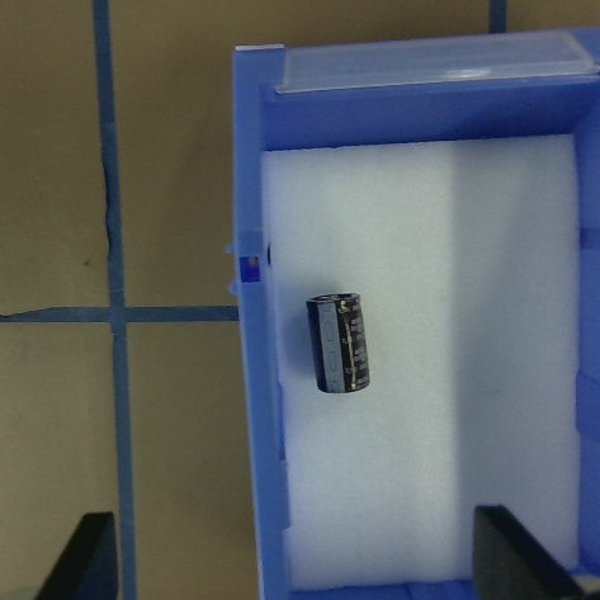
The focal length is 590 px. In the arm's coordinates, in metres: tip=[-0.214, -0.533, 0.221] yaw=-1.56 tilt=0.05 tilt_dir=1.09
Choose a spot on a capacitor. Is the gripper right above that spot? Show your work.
Capacitor: pixel (335, 313)
Spot straight below the gripper: (285, 423)
Offset right in the image ≈ 0.031 m
Offset up in the image ≈ 0.040 m
Image right, in the arm's axes = (cos(yaw), sin(yaw)) = (cos(-1.56), sin(-1.56)) = (0.011, -1.000)
Image up, in the arm's axes = (-sin(yaw), cos(yaw)) = (1.000, 0.011)
Move = offset right * image right + offset up * image up = 0.031 * (0.011, -1.000) + 0.040 * (1.000, 0.011) = (0.040, -0.031) m
Target = tip + move = (-0.214, -0.533) + (0.040, -0.031) = (-0.174, -0.564) m
Length of the move = sqrt(0.040^2 + (-0.031)^2) = 0.051 m
Lined up (within 0.02 m)? 0.051 >= 0.02, so no
